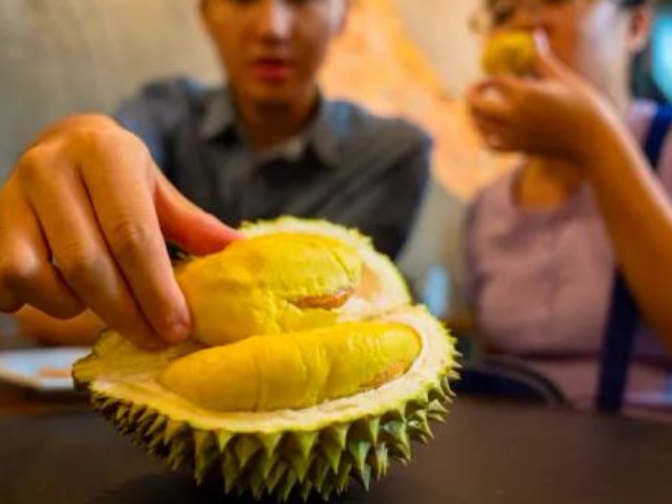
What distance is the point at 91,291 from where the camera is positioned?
0.37m

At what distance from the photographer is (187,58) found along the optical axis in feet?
2.83

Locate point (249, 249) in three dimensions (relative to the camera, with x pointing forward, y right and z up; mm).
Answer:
(385, -44, 1)

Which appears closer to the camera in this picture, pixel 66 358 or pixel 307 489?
pixel 307 489

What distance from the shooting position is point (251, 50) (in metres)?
0.80

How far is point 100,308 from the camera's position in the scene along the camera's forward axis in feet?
1.22

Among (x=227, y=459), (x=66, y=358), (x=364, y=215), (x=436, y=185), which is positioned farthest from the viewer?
(x=436, y=185)

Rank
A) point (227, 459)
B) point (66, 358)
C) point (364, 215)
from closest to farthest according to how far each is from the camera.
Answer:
1. point (227, 459)
2. point (66, 358)
3. point (364, 215)

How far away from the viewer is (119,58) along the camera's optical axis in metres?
0.80

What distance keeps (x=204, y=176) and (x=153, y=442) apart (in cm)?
40

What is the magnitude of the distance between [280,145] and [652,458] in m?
0.48

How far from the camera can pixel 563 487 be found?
43 cm

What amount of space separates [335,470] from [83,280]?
0.15m

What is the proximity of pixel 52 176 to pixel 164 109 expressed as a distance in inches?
16.1

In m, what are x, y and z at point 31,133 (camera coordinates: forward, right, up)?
(0.69, -0.28, 0.11)

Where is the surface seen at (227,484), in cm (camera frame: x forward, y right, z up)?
(35, -5, -11)

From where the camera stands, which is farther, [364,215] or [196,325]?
[364,215]

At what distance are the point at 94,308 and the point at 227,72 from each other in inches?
20.4

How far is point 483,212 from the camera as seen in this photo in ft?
3.46

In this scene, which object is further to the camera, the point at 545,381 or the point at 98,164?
the point at 545,381

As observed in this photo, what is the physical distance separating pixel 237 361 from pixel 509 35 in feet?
2.34

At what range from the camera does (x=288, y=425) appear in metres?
0.33

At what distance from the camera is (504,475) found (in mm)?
452
